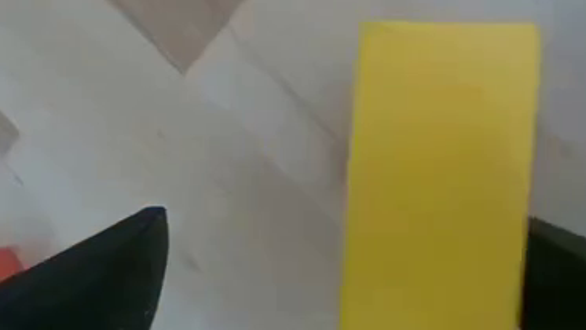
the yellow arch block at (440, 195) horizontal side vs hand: right
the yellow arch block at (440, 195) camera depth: 0.08 m
